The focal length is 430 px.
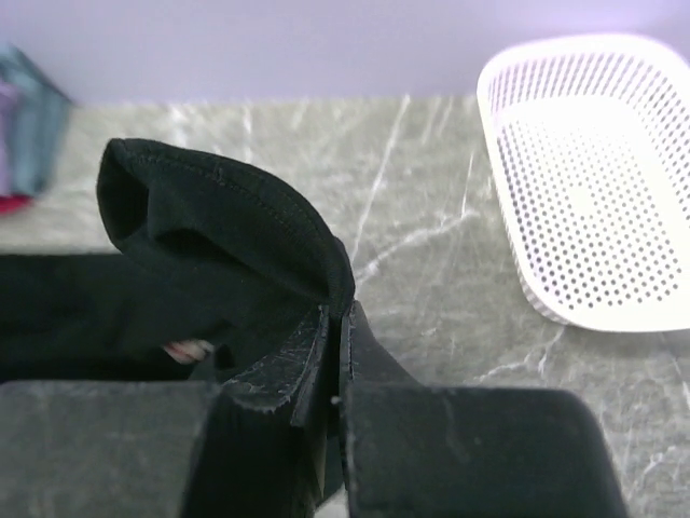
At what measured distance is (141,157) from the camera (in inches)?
5.92

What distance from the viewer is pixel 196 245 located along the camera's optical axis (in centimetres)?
16.6

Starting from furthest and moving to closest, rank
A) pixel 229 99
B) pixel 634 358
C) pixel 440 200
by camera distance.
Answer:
pixel 229 99 → pixel 440 200 → pixel 634 358

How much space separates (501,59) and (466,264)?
0.836ft

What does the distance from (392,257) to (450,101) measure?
0.26 meters

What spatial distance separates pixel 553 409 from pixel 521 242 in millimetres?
415

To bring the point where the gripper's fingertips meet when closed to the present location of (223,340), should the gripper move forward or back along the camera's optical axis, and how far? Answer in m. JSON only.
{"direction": "forward", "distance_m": 0.199}

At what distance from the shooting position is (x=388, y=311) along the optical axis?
494 millimetres

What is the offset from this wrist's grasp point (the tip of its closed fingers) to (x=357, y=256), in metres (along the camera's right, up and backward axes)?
(0.010, 0.019, -0.376)

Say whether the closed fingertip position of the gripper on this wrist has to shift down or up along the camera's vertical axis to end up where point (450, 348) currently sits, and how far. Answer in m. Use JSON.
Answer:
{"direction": "down", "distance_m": 0.082}

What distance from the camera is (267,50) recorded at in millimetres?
570

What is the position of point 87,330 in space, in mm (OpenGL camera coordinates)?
(-230, -64, -364)

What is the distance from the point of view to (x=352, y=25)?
52.9cm

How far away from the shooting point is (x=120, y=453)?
1.20 inches

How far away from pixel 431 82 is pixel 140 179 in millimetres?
530

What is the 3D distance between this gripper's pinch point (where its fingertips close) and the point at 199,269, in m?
0.06

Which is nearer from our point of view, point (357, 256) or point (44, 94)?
point (357, 256)

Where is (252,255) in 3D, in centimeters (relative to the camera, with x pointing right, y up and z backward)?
(-3.7, 0.1, -15.8)

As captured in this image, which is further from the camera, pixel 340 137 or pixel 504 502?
pixel 340 137

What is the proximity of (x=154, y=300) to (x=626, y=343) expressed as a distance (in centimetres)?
47.9

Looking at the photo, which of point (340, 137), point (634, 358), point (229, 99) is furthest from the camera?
point (229, 99)

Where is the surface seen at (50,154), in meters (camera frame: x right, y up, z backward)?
(-0.457, 0.154, -0.632)

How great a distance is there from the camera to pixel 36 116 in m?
0.62

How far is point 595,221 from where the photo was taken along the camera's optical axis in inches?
19.92

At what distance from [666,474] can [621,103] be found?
0.45 meters

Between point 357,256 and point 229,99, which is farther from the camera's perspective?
point 229,99

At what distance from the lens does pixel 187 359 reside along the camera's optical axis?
0.36m
